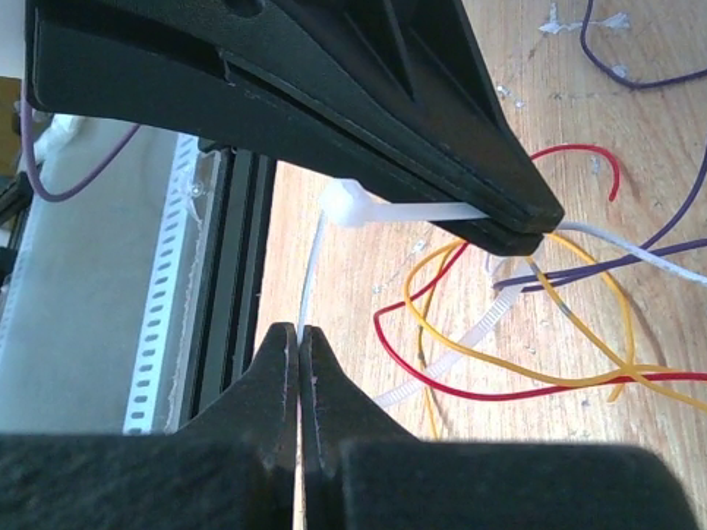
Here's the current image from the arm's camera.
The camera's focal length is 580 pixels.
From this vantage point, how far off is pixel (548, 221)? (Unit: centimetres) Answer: 12.1 centimetres.
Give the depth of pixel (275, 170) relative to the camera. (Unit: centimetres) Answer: 37.8 centimetres.
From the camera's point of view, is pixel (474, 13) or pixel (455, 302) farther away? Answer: Pixel (474, 13).
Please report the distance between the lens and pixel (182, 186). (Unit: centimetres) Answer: 44.3 centimetres.
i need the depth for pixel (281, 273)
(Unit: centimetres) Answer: 33.6 centimetres.
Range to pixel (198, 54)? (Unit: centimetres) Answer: 11.9 centimetres.
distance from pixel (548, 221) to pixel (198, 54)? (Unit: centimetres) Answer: 8.1 centimetres.
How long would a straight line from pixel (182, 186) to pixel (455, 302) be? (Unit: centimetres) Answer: 27.5 centimetres.
